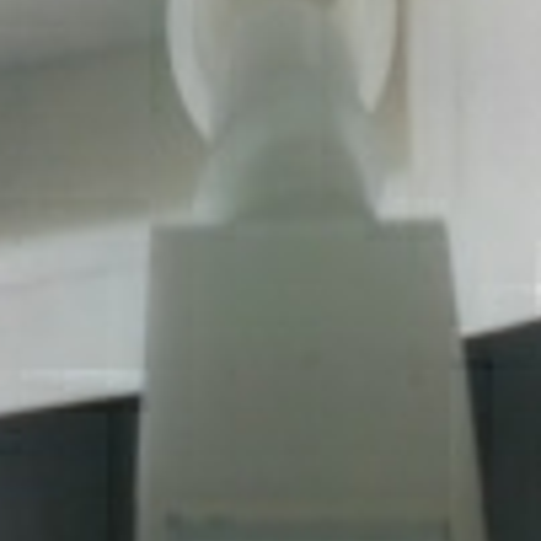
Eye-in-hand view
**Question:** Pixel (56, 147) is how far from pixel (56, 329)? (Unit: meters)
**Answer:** approximately 0.018 meters

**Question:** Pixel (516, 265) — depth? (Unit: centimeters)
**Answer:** approximately 14.7 centimeters

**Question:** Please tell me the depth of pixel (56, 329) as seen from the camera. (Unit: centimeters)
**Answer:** approximately 14.8 centimeters

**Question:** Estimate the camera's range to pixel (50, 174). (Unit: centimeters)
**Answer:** approximately 14.4 centimeters

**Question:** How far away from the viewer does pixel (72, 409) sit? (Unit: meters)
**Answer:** approximately 0.208 meters

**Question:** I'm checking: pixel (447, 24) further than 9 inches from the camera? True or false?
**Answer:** false

